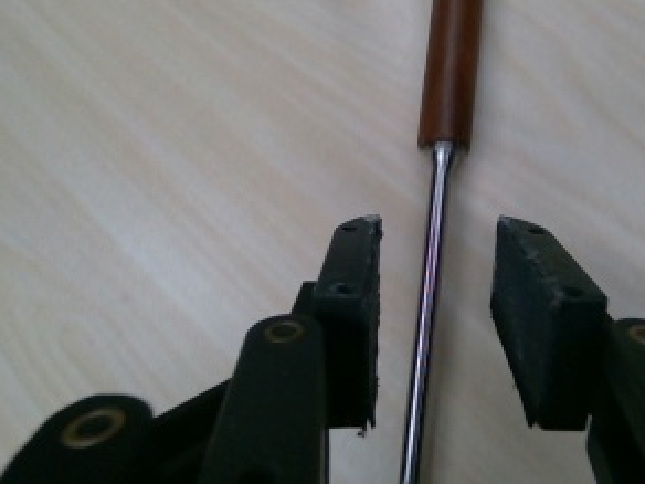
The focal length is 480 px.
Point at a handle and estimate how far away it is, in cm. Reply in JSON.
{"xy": [447, 76], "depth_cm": 15.6}
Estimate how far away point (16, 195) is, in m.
0.187
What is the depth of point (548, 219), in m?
0.157
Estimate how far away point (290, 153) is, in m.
0.174
